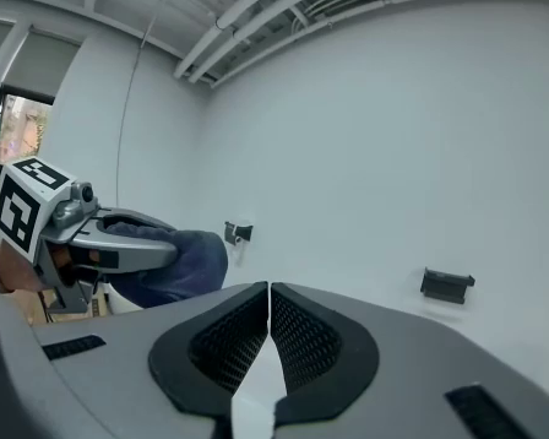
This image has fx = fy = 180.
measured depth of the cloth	0.17 m
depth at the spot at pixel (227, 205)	1.37 m
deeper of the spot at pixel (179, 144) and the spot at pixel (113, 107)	the spot at pixel (179, 144)
